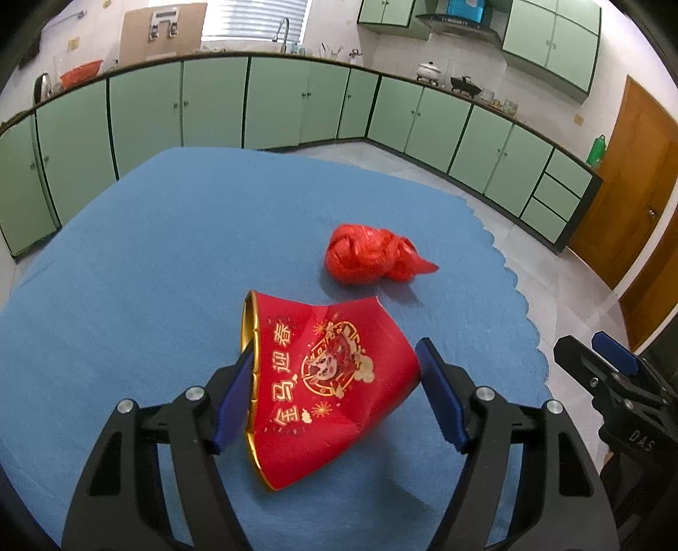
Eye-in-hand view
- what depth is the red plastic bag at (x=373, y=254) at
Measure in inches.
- 6.8 inches
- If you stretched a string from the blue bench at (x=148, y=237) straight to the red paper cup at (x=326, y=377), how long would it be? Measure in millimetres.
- 226 millimetres
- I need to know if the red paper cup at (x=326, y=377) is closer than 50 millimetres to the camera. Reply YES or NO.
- NO
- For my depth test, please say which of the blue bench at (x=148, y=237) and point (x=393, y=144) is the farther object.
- point (x=393, y=144)
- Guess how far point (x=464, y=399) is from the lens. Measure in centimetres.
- 7.2 centimetres
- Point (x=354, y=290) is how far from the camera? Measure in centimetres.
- 20.2 centimetres
